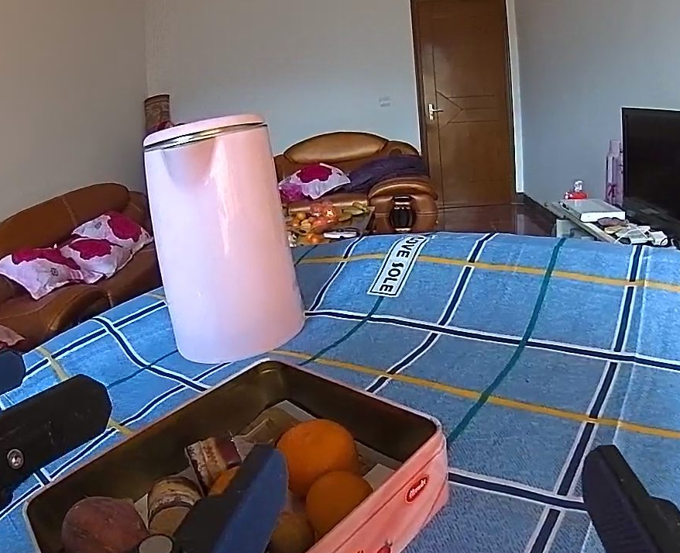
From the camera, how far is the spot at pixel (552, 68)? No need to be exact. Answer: Estimated at 309cm.
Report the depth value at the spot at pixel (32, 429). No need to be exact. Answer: Its depth is about 10cm.
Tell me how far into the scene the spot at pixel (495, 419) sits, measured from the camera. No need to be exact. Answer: It's roughly 29cm from the lens.
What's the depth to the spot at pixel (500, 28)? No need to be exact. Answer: I'd estimate 388cm.
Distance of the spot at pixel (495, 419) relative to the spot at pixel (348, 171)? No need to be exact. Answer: Roughly 361cm in a straight line.
